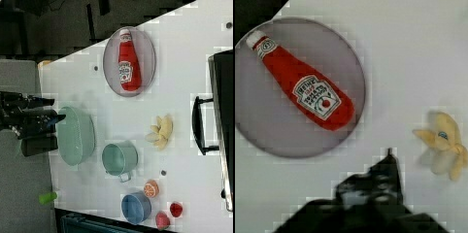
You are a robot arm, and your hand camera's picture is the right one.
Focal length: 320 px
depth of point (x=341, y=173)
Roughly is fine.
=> Depth: 0.56 m.
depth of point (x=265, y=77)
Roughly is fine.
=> Depth: 0.56 m.
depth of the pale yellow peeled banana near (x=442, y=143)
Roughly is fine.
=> Depth: 0.55 m.
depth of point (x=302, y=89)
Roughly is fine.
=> Depth: 0.50 m.
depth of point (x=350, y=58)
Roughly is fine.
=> Depth: 0.56 m.
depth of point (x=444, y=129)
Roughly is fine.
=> Depth: 0.55 m.
